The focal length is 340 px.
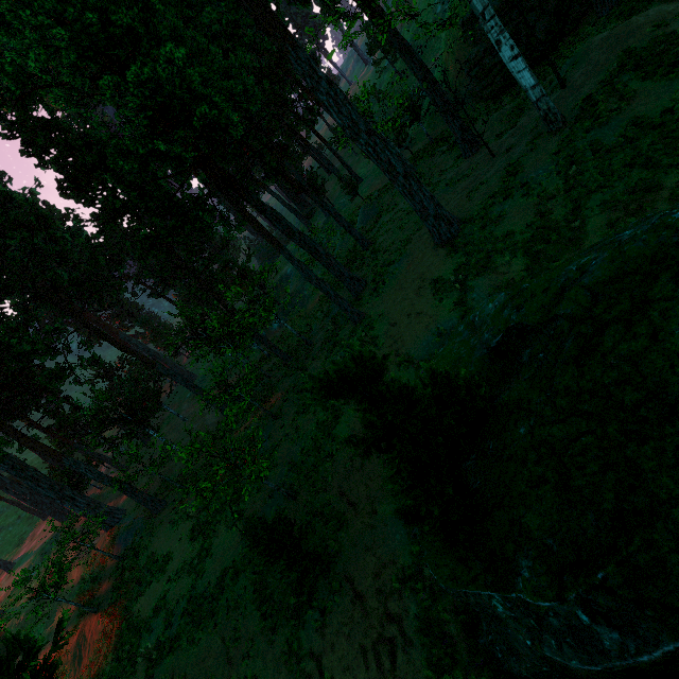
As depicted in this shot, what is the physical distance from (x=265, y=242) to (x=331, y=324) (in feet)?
129

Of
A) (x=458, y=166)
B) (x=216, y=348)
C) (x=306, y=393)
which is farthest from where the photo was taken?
(x=216, y=348)

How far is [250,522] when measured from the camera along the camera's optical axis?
1017cm

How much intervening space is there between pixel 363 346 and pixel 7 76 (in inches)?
901

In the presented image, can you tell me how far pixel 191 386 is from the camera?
29047 mm

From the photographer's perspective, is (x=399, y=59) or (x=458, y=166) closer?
(x=458, y=166)

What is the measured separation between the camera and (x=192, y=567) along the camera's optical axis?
17.1m

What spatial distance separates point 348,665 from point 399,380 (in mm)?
8201

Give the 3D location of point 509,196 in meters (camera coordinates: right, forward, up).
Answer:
(7.70, 15.35, 6.45)

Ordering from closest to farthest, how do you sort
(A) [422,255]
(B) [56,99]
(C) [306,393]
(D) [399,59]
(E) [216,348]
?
(B) [56,99] → (A) [422,255] → (C) [306,393] → (E) [216,348] → (D) [399,59]

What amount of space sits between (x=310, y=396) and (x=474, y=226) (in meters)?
12.4

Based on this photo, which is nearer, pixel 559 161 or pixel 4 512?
pixel 559 161

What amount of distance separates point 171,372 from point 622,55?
33.6 metres

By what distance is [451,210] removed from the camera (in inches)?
748

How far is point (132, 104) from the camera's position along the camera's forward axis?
1363cm

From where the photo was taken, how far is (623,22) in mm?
16844

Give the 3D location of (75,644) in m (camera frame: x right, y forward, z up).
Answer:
(-16.84, 21.69, -19.48)

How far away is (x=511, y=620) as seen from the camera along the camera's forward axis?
15.0ft

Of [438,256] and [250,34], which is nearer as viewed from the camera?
[438,256]

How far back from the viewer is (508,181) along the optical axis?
52.7ft

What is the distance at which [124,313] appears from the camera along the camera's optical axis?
65.8 metres

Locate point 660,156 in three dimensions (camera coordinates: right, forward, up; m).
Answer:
(10.18, 10.77, 5.81)

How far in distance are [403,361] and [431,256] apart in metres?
6.37
